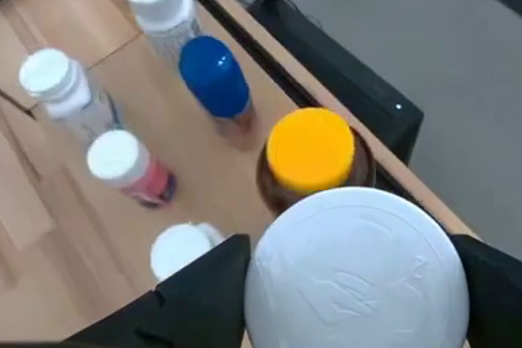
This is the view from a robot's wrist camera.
Would pushing the yellow-capped bottle at [315, 159] away from the white-capped bottle at [56, 82] send it rightward in this image? Answer in JSON. Answer: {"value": "yes"}
Turn the picture a full 360 degrees. Is the white cap at [119, 158] now to the right or left of the yellow-capped bottle at [315, 159]? Answer in JSON. Answer: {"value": "left"}
After exchanging the two side halves of this picture, would the right half contain the white cap at [119, 158]? Answer in JSON. Answer: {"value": "yes"}
